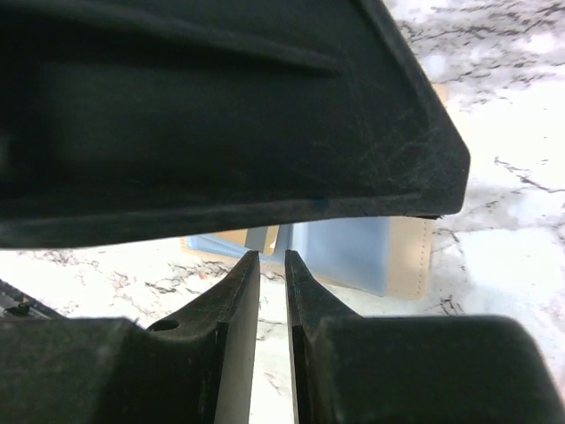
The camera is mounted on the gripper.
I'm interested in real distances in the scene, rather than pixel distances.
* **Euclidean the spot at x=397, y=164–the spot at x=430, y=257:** 0.13 meters
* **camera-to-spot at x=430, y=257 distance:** 0.17 meters
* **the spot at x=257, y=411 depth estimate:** 0.23 meters
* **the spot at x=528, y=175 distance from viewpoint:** 0.15 meters
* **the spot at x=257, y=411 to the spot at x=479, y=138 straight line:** 0.21 meters
